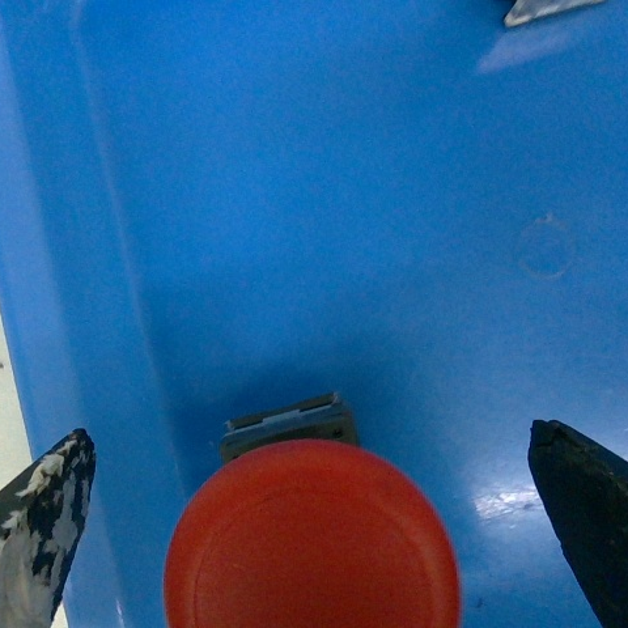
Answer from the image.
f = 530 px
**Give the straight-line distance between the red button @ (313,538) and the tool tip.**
30 mm.

